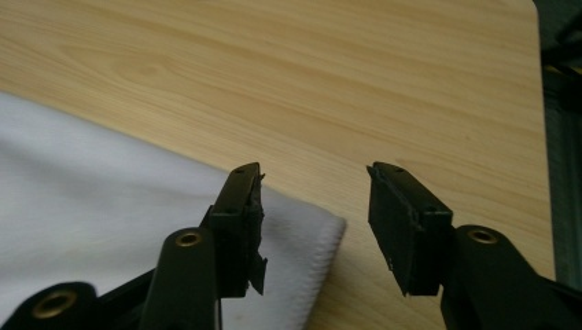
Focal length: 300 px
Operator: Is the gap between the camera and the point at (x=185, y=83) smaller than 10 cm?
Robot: No
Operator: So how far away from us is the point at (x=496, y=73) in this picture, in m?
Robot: 0.20 m
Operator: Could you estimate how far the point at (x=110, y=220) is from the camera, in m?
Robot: 0.15 m
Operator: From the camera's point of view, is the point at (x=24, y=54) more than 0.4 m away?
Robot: No
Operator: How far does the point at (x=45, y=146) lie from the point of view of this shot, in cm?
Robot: 16 cm
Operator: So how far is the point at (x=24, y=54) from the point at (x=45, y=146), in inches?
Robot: 3 in
